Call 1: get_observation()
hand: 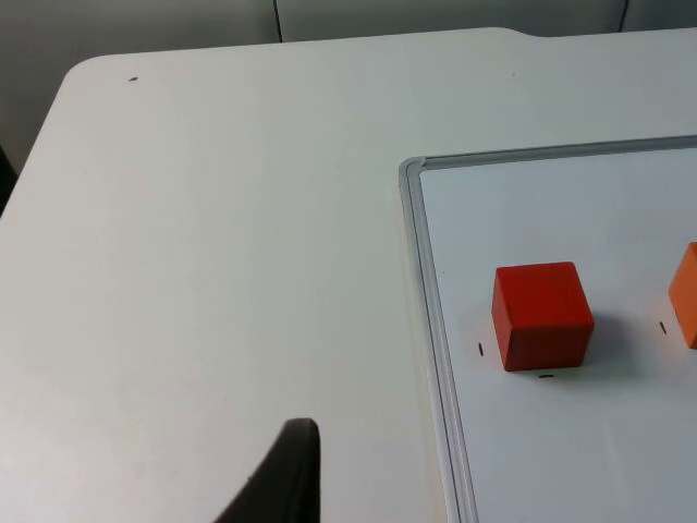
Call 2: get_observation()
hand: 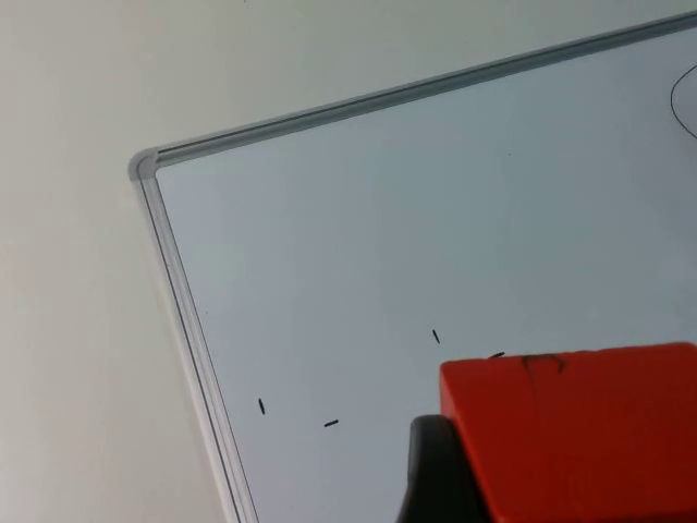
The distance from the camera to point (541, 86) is 55.2 centimetres.
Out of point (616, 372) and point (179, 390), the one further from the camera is point (179, 390).
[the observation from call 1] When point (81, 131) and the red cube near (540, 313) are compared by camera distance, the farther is point (81, 131).
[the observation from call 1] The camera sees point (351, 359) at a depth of 46.5 centimetres.
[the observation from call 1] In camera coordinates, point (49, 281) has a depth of 53.3 centimetres.
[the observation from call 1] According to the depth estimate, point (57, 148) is 65.3 centimetres from the camera.
